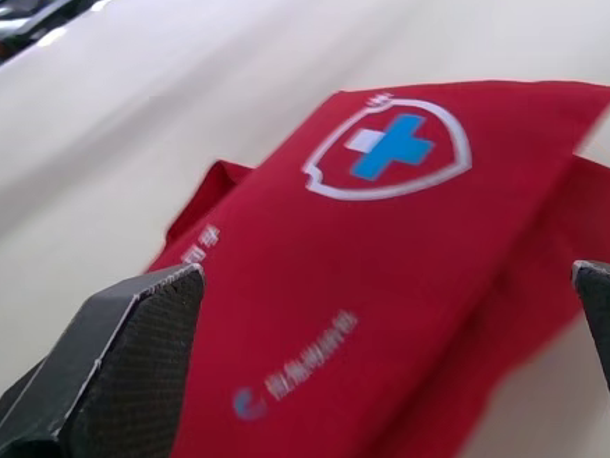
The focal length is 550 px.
- How far do you reckon point (485,100) is from point (67,344), in mm? Roughly is fine.
- about 162 mm
- How far do you reckon point (217,64) is from point (133,164), in mm? Roughly is fine.
- about 106 mm
- How far do you reckon point (151,423) is from point (568,110), in mm? Roughly is fine.
- about 156 mm
- Looking at this photo, is point (133,164) farther from the camera than point (568,110)?
- yes
- Find the distance between point (151,423) and the camera. I need it in mm. Roughly is fine.
- about 73 mm
- What depth does the camera see point (2,432) at, in mm? Roughly is fine.
- about 57 mm
- Is point (217,64) farther from the camera than point (67,344), or is it the other way around?
- point (217,64)
- Depth reading at point (485,100), in mm? Roughly is fine.
- about 187 mm
